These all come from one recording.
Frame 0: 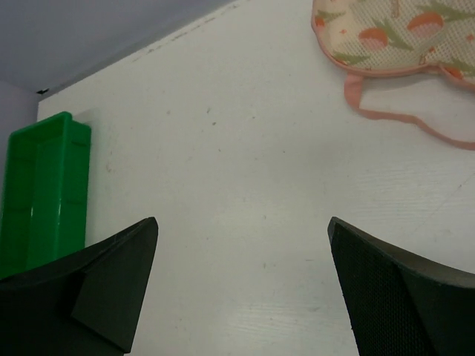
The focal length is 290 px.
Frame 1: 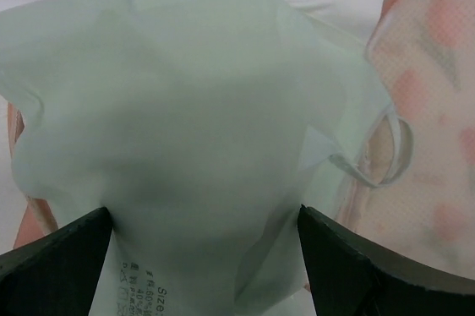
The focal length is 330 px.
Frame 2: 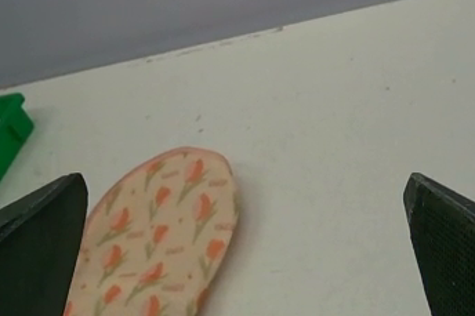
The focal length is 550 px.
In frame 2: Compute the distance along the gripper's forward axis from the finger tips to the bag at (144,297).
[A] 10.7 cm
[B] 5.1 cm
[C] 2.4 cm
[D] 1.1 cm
[A]
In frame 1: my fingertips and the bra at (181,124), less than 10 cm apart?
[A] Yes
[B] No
[A]
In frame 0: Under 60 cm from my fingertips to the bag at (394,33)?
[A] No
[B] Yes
[B]
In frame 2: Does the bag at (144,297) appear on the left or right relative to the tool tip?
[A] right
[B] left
[B]
